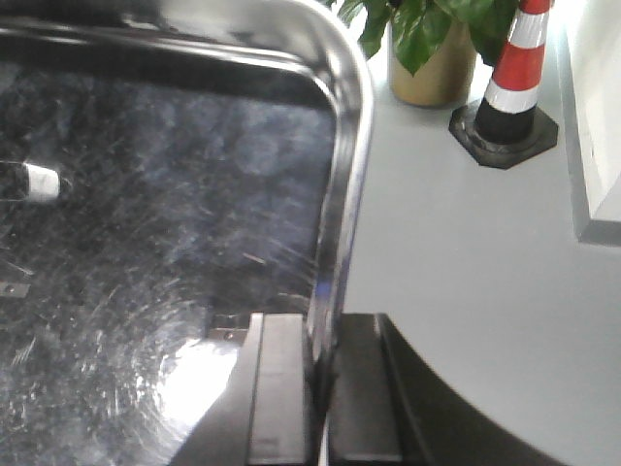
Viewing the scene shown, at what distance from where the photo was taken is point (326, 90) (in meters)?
0.193

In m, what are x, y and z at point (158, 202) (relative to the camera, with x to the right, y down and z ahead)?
(-0.061, -0.006, 0.193)

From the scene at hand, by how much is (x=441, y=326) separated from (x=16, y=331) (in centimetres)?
107.2

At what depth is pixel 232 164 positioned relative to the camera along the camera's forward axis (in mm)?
196

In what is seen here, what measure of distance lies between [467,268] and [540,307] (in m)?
0.187

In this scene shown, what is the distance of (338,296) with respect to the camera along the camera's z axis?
13.5 cm

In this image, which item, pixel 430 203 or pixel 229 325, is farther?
pixel 430 203

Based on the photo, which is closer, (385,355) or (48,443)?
(385,355)

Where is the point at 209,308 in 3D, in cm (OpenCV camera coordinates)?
(-3.7, 3.3, 17.6)

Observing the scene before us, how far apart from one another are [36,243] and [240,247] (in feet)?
0.281

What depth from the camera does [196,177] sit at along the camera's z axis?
19.6cm

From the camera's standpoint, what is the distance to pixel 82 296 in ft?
0.604

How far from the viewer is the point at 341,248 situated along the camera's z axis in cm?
16.4

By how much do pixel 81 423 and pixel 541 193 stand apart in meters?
1.414

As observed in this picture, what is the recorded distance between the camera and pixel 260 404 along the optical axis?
93 millimetres

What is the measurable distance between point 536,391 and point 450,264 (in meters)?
0.341

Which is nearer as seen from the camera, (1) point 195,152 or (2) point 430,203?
(1) point 195,152

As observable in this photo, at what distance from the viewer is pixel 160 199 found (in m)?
0.194

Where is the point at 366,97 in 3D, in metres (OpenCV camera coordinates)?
(0.019, -0.041, 0.168)

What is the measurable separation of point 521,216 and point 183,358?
1307 millimetres

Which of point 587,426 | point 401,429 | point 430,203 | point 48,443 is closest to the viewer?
point 401,429

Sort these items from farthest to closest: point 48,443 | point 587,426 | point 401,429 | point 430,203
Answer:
point 430,203, point 587,426, point 48,443, point 401,429

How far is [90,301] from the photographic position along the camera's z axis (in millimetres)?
183
